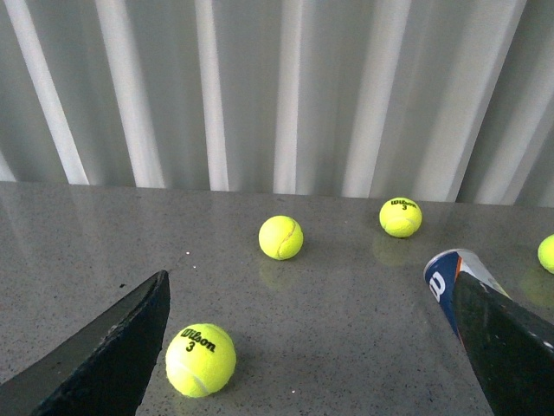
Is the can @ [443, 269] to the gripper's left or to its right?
right

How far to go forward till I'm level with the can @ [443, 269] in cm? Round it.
25 centimeters

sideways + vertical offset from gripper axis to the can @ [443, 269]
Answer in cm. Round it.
right: 20 centimeters, down: 20 centimeters

